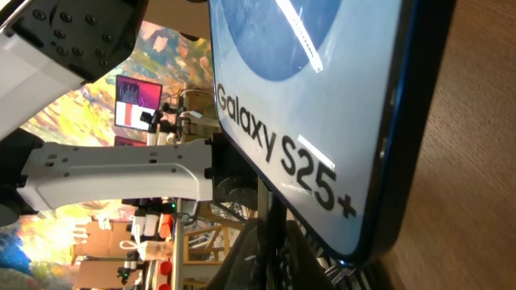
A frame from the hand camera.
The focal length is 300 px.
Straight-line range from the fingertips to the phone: 3 in.
